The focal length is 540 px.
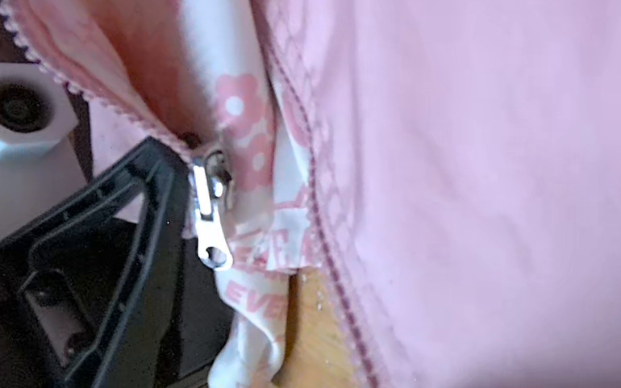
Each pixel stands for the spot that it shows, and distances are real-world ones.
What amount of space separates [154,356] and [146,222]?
4.6 cm

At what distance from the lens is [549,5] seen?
55mm

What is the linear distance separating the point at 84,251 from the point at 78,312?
19mm

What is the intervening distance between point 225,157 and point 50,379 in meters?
0.094

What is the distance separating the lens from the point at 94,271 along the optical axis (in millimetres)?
201

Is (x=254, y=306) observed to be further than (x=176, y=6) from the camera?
Yes

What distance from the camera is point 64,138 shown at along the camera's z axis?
9.67 inches

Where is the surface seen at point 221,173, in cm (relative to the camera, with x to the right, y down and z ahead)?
(-2.1, -0.5, 15.3)

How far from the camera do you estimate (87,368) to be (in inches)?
7.34

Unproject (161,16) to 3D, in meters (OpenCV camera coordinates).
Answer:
(-0.034, -0.041, 0.146)

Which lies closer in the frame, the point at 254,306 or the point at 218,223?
the point at 218,223

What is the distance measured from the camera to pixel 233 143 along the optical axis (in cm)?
15.2

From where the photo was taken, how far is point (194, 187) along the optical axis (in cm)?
15.6

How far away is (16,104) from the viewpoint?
0.789ft

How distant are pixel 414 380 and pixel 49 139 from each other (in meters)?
0.185

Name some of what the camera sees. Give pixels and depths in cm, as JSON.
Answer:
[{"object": "silver zipper slider", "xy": [210, 209], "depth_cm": 15.6}]

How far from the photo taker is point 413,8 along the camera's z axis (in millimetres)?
78
